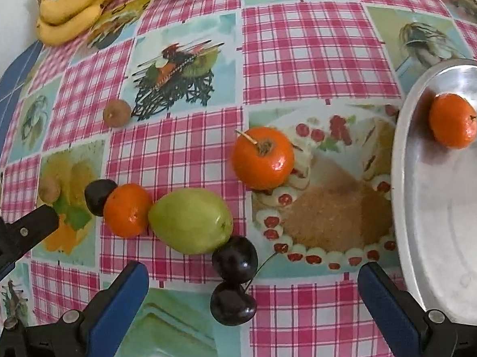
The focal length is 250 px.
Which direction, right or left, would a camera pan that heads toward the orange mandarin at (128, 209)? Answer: Left
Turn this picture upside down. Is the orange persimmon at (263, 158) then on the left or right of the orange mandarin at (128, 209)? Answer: Left
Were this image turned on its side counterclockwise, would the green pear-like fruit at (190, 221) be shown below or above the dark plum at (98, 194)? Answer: Above
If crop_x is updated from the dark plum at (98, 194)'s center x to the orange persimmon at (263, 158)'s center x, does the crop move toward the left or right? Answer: Right
